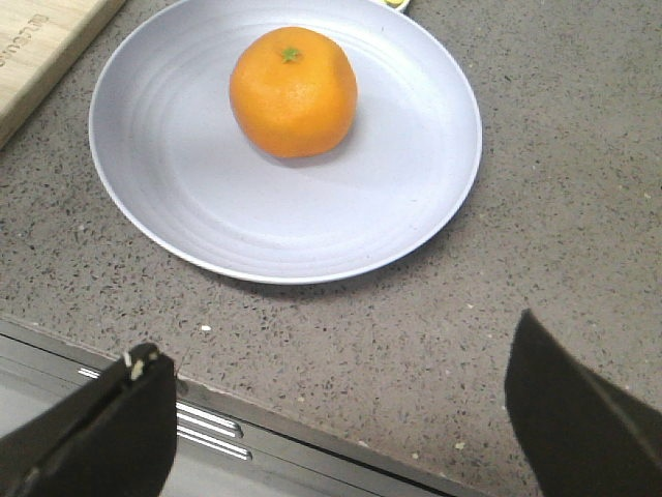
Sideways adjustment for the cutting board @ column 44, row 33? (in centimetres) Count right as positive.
-19.1
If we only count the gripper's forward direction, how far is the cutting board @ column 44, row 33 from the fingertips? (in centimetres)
26.3
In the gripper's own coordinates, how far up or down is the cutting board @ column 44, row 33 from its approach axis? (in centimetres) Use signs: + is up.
7.7
